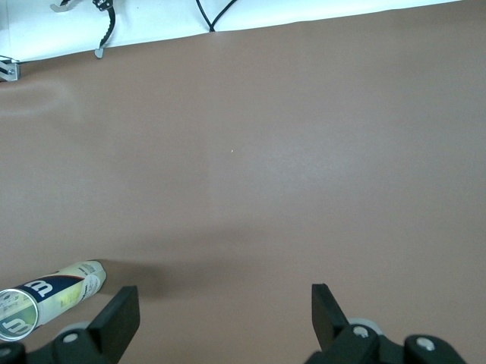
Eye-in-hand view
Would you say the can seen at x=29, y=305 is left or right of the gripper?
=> Left
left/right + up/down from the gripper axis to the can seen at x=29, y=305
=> Left 30.5 cm; down 15.0 cm
